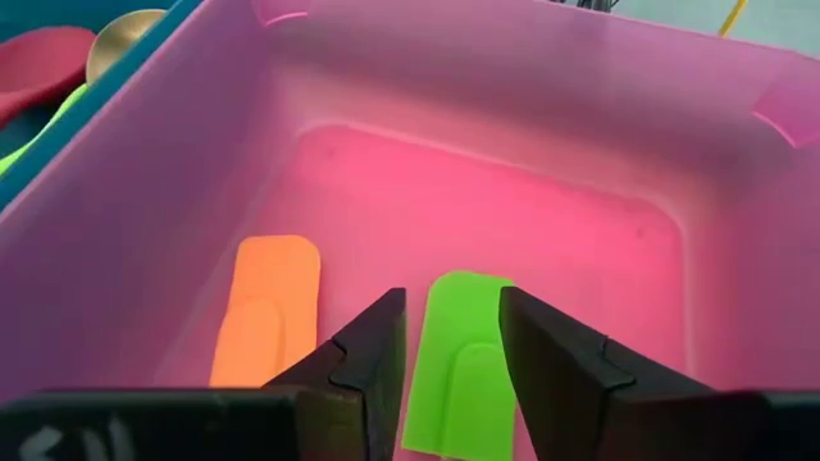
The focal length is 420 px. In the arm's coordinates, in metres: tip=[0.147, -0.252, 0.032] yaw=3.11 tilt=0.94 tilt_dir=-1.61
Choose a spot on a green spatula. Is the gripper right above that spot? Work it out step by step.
Green spatula: pixel (459, 418)
Where the gripper would land: (443, 341)
Error right in the image ≈ 0.004 m
Error up in the image ≈ -0.024 m
Image right, in the arm's axes = (cos(yaw), sin(yaw)) = (cos(3.11), sin(3.11)) = (-1.000, 0.032)
Image up, in the arm's axes = (-sin(yaw), cos(yaw)) = (-0.032, -1.000)
Move = error right × image right + error up × image up = 0.004 × (-1.000, 0.032) + (-0.024) × (-0.032, -1.000) = (-0.003, 0.024) m
Target = tip + move = (0.147, -0.252) + (-0.003, 0.024) = (0.144, -0.228) m
Distance to move = √((-0.003)² + 0.024²) = 0.024 m
Lined up (within 0.02 m)? 0.024 ≥ 0.02, so no
